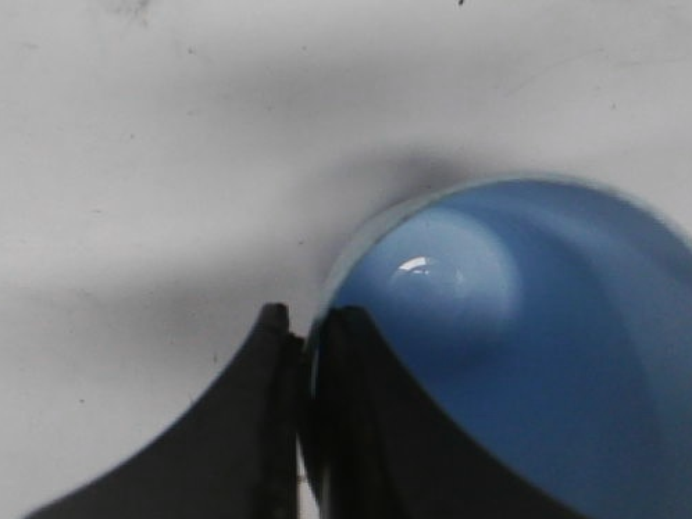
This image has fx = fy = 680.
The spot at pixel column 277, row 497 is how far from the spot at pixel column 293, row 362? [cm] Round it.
4cm
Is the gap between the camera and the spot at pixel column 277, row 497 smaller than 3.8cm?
no
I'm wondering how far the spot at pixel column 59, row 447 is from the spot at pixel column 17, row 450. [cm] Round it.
1cm
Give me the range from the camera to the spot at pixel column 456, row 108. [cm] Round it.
19cm
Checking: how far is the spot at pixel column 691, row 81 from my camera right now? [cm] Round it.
19cm
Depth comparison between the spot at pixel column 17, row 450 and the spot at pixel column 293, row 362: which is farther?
the spot at pixel column 17, row 450
